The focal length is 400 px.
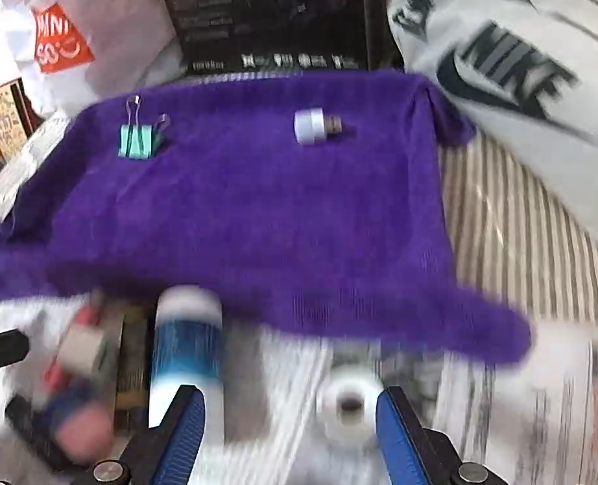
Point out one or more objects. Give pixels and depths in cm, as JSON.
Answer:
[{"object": "small white USB plug", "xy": [314, 125], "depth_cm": 29.1}, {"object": "purple cloth", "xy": [243, 215], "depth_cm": 26.5}, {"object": "blue-and-white bottle", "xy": [185, 351], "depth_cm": 17.4}, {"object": "white tape roll", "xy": [350, 403], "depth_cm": 15.5}, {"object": "grey Nike garment", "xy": [574, 67], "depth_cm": 17.9}, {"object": "teal binder clip", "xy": [139, 139], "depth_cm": 32.8}]

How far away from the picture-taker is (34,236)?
288 millimetres

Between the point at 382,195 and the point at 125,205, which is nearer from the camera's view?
the point at 382,195

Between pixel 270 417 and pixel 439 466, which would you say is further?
pixel 270 417

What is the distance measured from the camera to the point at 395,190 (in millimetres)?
259

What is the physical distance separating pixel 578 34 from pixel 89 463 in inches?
14.59

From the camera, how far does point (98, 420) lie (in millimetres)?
174

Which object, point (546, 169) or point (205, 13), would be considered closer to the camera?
point (546, 169)

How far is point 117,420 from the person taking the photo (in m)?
0.179

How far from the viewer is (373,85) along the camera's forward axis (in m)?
0.301

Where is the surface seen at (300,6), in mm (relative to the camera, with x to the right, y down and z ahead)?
(3, -226, 332)

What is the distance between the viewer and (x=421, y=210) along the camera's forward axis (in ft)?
0.693

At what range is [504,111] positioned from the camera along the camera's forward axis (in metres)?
0.241

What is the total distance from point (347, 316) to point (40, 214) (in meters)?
0.282

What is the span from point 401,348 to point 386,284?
4.0cm

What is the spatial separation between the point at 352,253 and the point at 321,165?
84mm

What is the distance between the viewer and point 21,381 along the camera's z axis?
211mm

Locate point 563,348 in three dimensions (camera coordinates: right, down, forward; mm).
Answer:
(139, 50, 169)
